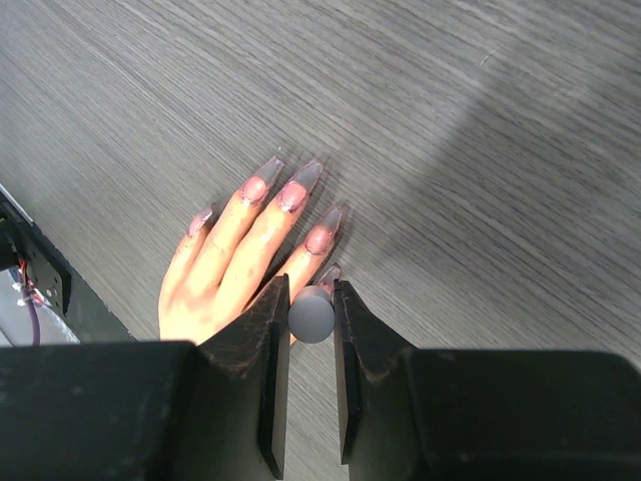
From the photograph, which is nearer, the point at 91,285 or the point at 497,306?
the point at 497,306

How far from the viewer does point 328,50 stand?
148 millimetres

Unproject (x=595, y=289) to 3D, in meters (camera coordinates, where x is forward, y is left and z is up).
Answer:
(0.125, -0.088, -0.016)

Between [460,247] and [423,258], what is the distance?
16mm

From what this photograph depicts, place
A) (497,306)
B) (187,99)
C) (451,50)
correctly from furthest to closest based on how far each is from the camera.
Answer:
(187,99) → (497,306) → (451,50)

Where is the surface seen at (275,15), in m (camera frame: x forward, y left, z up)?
(0.155, 0.018, 0.089)

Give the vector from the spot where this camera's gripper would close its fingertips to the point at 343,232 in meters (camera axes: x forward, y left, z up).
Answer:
(0.025, -0.012, 0.021)

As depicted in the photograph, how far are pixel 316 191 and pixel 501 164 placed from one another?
77 mm

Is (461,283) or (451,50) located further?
(461,283)

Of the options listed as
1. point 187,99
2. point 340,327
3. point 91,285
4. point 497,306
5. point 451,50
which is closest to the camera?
point 340,327

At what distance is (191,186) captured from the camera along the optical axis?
224mm

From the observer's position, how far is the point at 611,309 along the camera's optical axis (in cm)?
12.4

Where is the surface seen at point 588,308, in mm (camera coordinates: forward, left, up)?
(128, -88, -22)

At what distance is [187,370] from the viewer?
39 millimetres

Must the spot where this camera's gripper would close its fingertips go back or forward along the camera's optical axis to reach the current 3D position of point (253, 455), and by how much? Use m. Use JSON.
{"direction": "back", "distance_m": 0.081}

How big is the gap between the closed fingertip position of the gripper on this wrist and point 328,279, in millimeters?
34

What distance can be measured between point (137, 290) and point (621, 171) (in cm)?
31.2

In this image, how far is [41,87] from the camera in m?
0.28

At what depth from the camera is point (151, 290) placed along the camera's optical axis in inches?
11.69

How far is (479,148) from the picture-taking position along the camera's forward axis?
0.13 meters

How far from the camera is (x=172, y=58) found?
0.20 metres

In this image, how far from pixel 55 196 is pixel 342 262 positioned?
0.29 meters

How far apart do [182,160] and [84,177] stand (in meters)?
0.13

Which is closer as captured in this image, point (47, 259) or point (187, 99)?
point (187, 99)

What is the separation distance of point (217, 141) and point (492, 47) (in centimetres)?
13.3

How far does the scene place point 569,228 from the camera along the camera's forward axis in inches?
4.84

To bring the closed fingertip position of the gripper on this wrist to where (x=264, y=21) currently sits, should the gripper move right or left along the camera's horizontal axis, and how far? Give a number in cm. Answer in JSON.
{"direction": "left", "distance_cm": 2.1}
